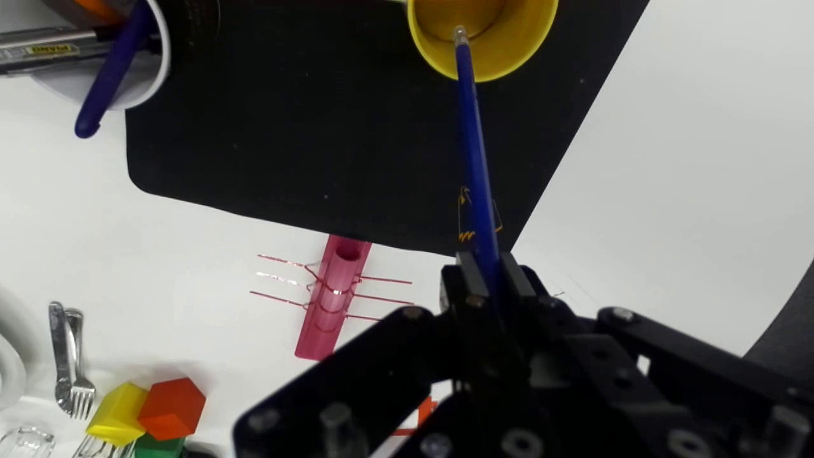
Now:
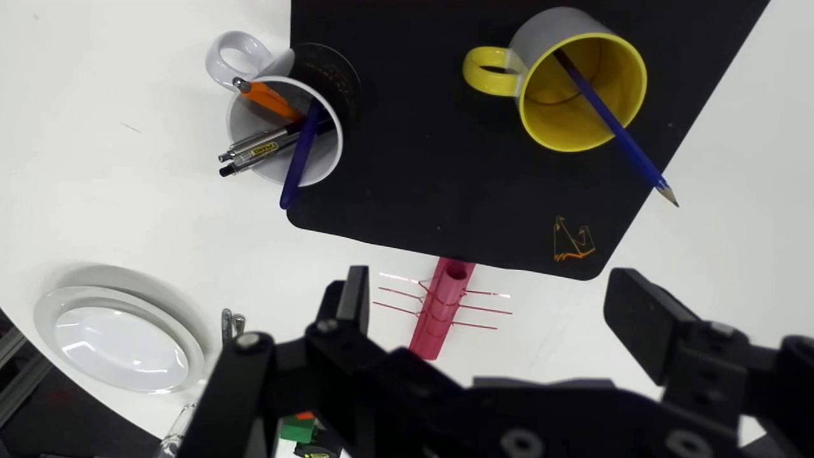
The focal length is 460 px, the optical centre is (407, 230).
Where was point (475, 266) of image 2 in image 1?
[371, 246]
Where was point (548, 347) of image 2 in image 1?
hidden
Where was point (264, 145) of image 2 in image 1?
[54, 45]
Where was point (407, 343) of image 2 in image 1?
[294, 342]
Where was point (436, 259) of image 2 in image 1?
[325, 237]
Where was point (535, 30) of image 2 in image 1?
out of view
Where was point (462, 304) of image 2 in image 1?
[356, 293]
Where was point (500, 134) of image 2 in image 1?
[395, 79]
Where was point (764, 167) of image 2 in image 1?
[676, 134]
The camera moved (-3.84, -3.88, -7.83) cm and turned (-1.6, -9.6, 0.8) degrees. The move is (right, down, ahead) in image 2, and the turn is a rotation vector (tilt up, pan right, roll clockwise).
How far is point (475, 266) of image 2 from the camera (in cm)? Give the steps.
Same point in image 1: (371, 246)
Lens distortion: small
Without the rotation = (371, 246) rotated by (1.6, 9.6, -0.8) degrees = (448, 233)
Shift in y = 233 - 266 = -33 px
Pixels from centre = 233 - 230 = 3 px
Depth = (focal length · move down - pixels from centre · move ahead) / shift = (460 · (-3.88) - 3 · (-7.83)) / (-33) = (-1784.8 - (-23.49)) / (-33) = -1761.31 / (-33) = 53.4 cm
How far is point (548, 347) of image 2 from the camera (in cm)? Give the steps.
Same point in image 1: hidden, so can't triangulate
Depth ≈ 60.9 cm
